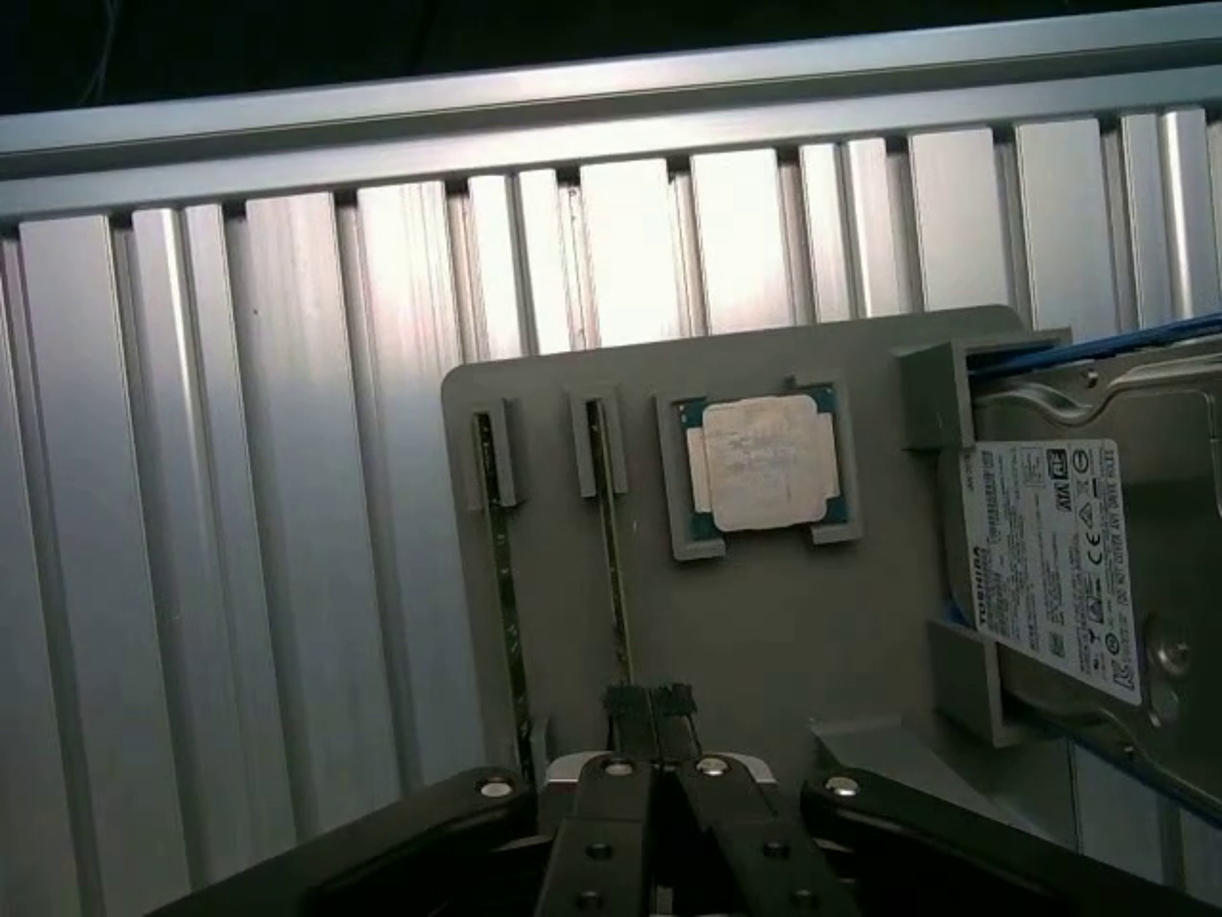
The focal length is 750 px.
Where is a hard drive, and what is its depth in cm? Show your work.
Pixel: (1070, 572)
Opposite edges: (1080, 360), (1080, 742)
Span in pixels = 742 - 360 = 382 px
True span ~ 10.0 cm
Distance from the camera = focal length * true span / span in pixels = 750 * 10.0 / 382 = 19.6 cm
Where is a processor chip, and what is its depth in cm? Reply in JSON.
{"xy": [764, 463], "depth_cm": 24.8}
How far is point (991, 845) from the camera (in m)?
0.09
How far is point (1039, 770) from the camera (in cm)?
27.0
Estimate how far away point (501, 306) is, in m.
0.27
